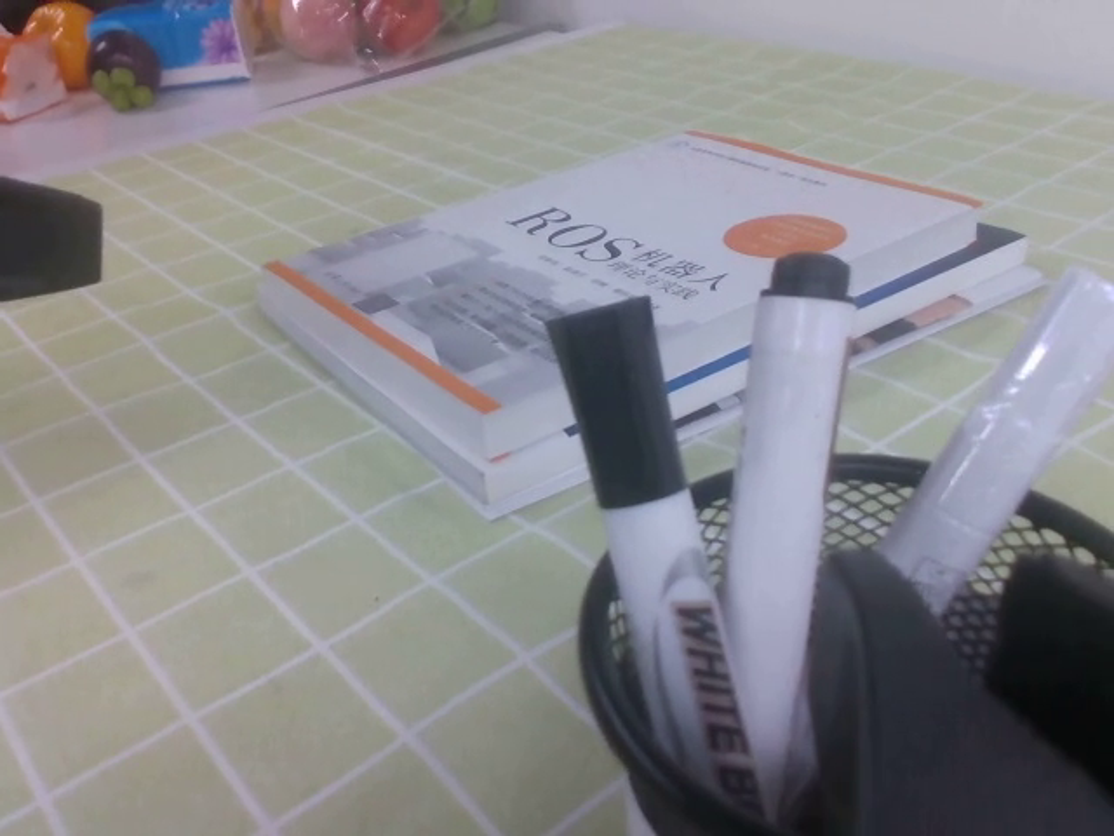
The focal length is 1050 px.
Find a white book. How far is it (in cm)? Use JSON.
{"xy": [436, 303], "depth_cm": 42.3}
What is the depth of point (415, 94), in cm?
86.2
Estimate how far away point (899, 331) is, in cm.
44.3
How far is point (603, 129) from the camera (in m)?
0.736
